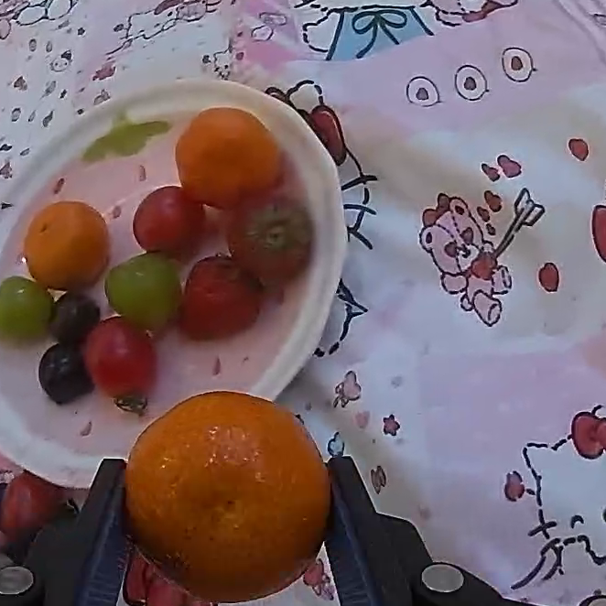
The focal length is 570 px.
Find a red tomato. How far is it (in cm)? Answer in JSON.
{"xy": [166, 219], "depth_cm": 23.9}
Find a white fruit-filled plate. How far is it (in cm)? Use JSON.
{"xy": [59, 442], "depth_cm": 23.2}
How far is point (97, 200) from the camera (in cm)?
29.0
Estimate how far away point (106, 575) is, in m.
0.09
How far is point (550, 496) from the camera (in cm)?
14.2
